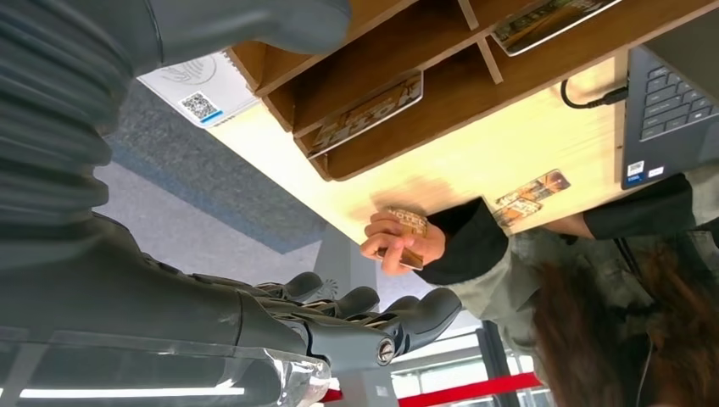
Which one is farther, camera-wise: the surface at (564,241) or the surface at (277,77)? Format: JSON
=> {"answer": "surface at (564,241)"}
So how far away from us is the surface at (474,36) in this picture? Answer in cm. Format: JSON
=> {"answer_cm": 17.3}
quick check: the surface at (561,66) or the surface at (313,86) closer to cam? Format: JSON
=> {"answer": "surface at (561,66)"}
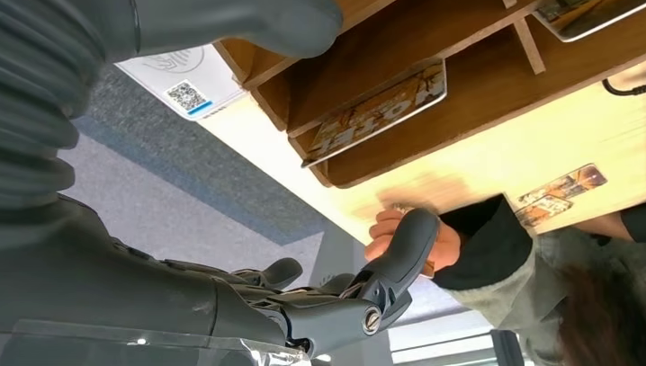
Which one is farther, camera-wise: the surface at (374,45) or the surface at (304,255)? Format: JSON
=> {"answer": "surface at (304,255)"}
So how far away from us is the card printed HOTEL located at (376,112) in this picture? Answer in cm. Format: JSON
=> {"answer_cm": 15.7}
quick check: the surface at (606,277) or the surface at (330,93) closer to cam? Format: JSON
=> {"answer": "surface at (330,93)"}
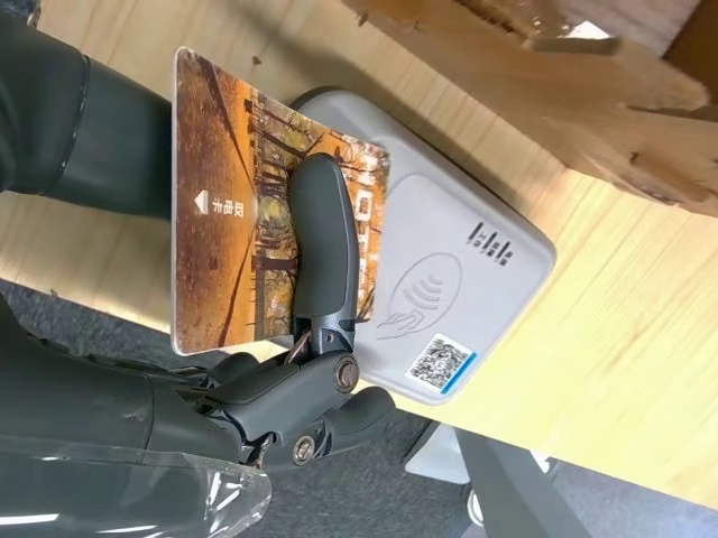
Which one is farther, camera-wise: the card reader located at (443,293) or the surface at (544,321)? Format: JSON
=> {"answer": "surface at (544,321)"}
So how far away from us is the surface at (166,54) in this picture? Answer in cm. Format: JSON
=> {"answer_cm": 17.5}
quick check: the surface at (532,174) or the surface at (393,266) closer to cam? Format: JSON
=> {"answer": "surface at (393,266)"}
